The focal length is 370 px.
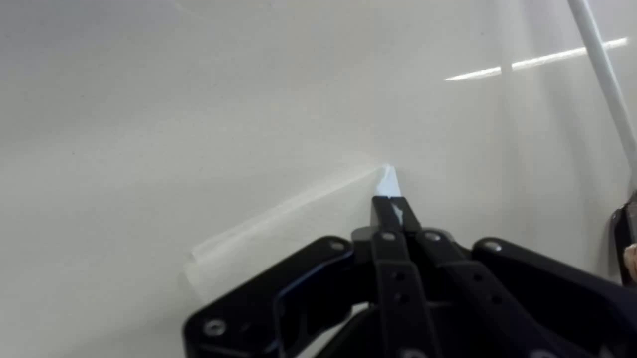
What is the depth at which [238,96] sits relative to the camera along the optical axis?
0.243 metres

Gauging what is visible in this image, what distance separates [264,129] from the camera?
0.824 feet

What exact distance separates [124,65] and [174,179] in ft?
0.250

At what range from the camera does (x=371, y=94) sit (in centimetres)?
26.3

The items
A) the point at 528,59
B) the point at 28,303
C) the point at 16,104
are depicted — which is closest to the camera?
the point at 16,104

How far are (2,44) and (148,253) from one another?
0.149 m

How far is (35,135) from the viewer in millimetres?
222

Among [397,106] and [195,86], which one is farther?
[397,106]

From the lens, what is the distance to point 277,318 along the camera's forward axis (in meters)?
0.093

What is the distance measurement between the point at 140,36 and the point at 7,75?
77mm

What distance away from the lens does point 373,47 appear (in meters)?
0.256

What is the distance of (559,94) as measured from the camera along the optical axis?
0.970 ft

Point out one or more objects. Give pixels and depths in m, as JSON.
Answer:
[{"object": "napkin", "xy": [388, 184], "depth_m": 0.268}]

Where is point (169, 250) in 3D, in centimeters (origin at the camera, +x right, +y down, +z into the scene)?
(-10.6, 4.9, 25.6)

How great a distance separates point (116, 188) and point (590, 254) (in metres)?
0.399

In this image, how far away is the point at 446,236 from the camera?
129 millimetres

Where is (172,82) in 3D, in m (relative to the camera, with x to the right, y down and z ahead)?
(-0.094, -0.062, 0.233)
